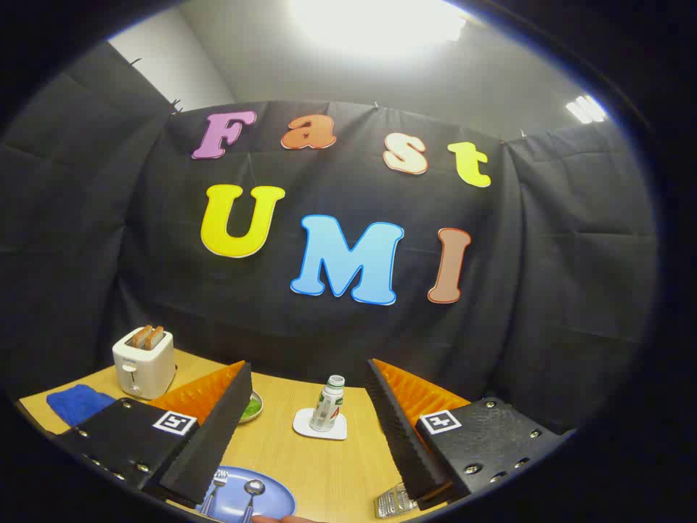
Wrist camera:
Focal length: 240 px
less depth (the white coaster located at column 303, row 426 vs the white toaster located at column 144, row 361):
the white toaster
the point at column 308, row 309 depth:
75.8 cm
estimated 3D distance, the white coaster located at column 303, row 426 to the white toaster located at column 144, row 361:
42.2 cm
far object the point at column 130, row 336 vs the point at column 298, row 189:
the point at column 298, row 189
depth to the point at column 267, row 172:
80.3 cm
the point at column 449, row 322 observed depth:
77.9 cm
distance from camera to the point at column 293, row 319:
75.2 cm
